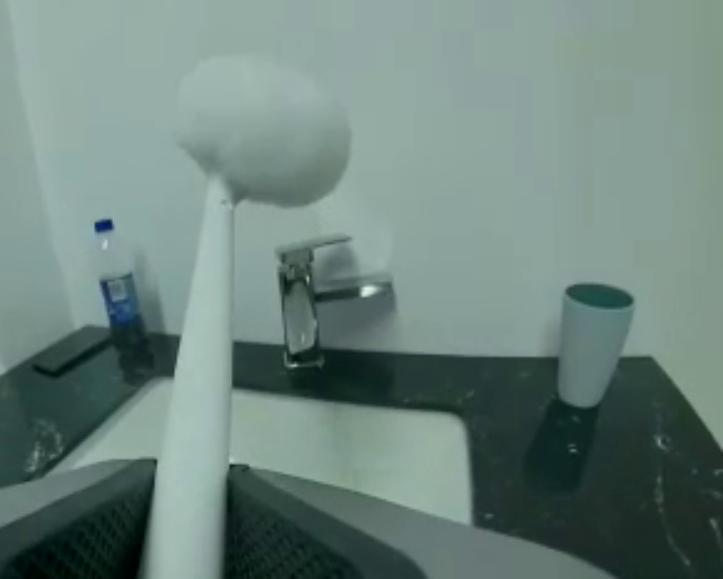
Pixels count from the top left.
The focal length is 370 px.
- Looking at this photo, what's the depth of the spot at pixel (123, 445)?
1) 0.21 meters
2) 1.83 meters
3) 0.43 meters
4) 0.88 meters
- 3)
- In the actual world, the spot at pixel (499, 383) is how far from the spot at pixel (165, 108)?
1) 0.35 meters
2) 0.67 meters
3) 0.18 meters
4) 1.29 meters
- 2)
- How far is the spot at pixel (103, 250) from where the picture was taken?
1) 0.26 meters
2) 0.53 meters
3) 1.08 meters
4) 0.13 meters
- 2)
- Under 1 meter from the camera, the spot at pixel (165, 108)?
1) No
2) Yes
- 2)
- Q: distance between the spot at pixel (103, 250) and the spot at pixel (100, 155)?
1) 0.20 meters
2) 0.04 meters
3) 0.07 meters
4) 0.12 meters
- 1)
- From this vantage point, how far off is the spot at pixel (499, 383)?
1) 0.29 meters
2) 0.41 meters
3) 0.57 meters
- 3)
- Looking at this photo, what's the depth of the spot at pixel (100, 155)?
1) 0.57 meters
2) 0.26 meters
3) 1.23 meters
4) 0.12 meters
- 1)
